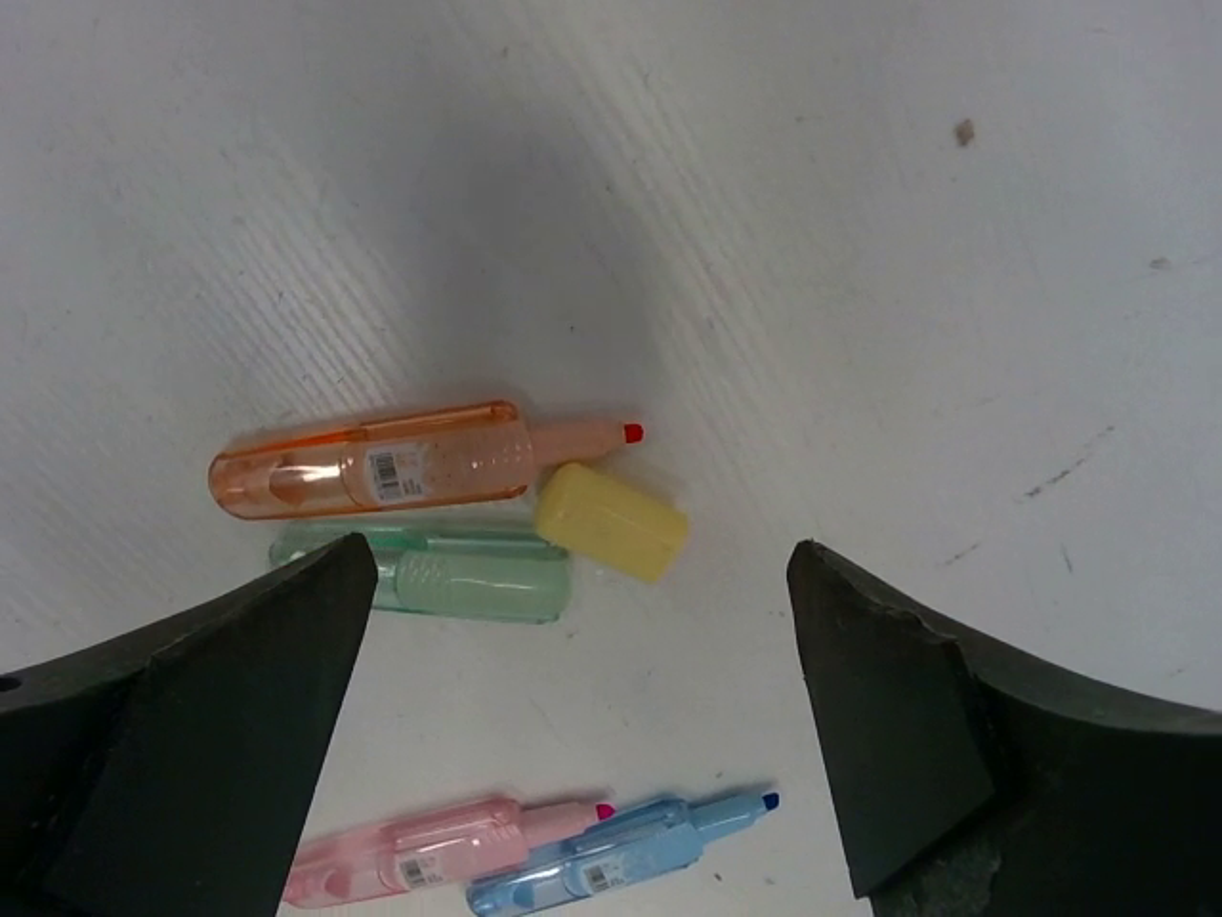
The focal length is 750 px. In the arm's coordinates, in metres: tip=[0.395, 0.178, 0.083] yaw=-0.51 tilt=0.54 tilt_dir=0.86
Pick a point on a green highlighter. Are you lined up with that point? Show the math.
Green highlighter: pixel (447, 572)
Where the gripper would land: (563, 454)
Gap right in the picture ≈ -0.033 m
Gap up in the picture ≈ -0.035 m
Picture right, in the arm's axes = (cos(yaw), sin(yaw)) = (cos(-0.51), sin(-0.51)) = (0.873, -0.488)
Picture up, in the arm's axes = (-sin(yaw), cos(yaw)) = (0.488, 0.873)
Move = gap right × picture right + gap up × picture up = -0.033 × (0.873, -0.488) + (-0.035) × (0.488, 0.873) = (-0.046, -0.014) m
Goal = tip + move = (0.395, 0.178) + (-0.046, -0.014) = (0.349, 0.164) m
Length of the move = √((-0.046)² + (-0.014)²) = 0.048 m
Lined up (within 0.02 m)? 0.048 ≥ 0.02, so no
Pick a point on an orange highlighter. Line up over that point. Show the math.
Orange highlighter: pixel (478, 453)
Where the gripper would land: (563, 454)
Gap right in the picture ≈ -0.023 m
Gap up in the picture ≈ 0.002 m
Picture right, in the arm's axes = (cos(yaw), sin(yaw)) = (cos(-0.51), sin(-0.51)) = (0.873, -0.488)
Picture up, in the arm's axes = (-sin(yaw), cos(yaw)) = (0.488, 0.873)
Move = gap right × picture right + gap up × picture up = -0.023 × (0.873, -0.488) + 0.002 × (0.488, 0.873) = (-0.019, 0.013) m
Goal = tip + move = (0.395, 0.178) + (-0.019, 0.013) = (0.376, 0.191) m
Length of the move = √((-0.019)² + 0.013²) = 0.023 m
Already lined up (within 0.02 m)? 0.023 ≥ 0.02, so no
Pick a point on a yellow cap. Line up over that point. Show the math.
Yellow cap: pixel (592, 514)
Where the gripper would land: (563, 454)
Gap right in the picture ≈ 0.007 m
Gap up in the picture ≈ -0.015 m
Picture right, in the arm's axes = (cos(yaw), sin(yaw)) = (cos(-0.51), sin(-0.51)) = (0.873, -0.488)
Picture up, in the arm's axes = (-sin(yaw), cos(yaw)) = (0.488, 0.873)
Move = gap right × picture right + gap up × picture up = 0.007 × (0.873, -0.488) + (-0.015) × (0.488, 0.873) = (-0.001, -0.017) m
Goal = tip + move = (0.395, 0.178) + (-0.001, -0.017) = (0.394, 0.161) m
Length of the move = √((-0.001)² + (-0.017)²) = 0.017 m
Already lined up (within 0.02 m)? 0.017 < 0.02, so yes
